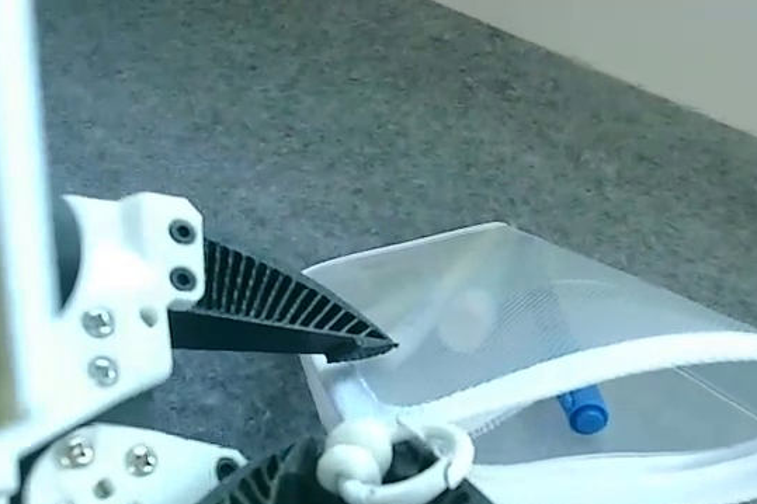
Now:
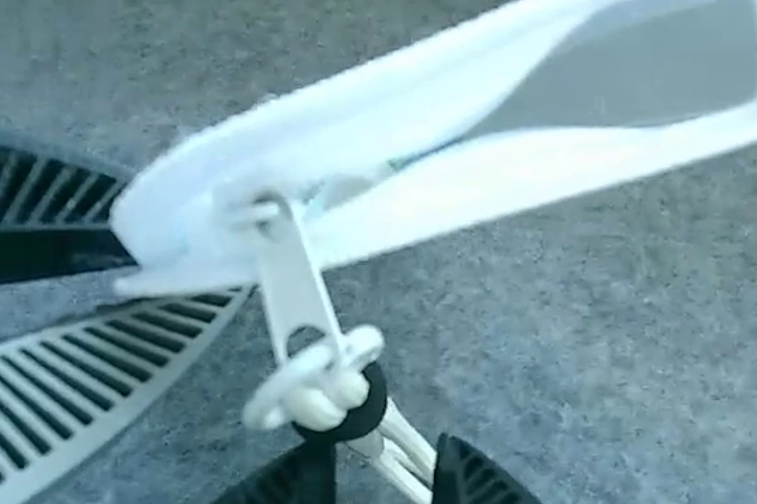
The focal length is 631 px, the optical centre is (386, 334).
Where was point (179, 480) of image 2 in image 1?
out of view
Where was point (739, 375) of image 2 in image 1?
out of view
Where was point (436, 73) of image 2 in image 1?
moved
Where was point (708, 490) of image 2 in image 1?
out of view
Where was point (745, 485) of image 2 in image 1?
out of view
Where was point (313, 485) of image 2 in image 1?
on the gripper
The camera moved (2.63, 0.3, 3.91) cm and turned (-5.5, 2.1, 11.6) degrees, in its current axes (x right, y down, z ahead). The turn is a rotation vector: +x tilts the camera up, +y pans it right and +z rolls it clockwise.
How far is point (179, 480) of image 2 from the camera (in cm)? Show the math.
Match in image 1: out of view, so can't triangulate
Estimated depth ≈ 22.4 cm
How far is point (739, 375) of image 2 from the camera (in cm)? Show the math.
Match in image 1: out of view, so can't triangulate
Estimated depth ≈ 24.4 cm
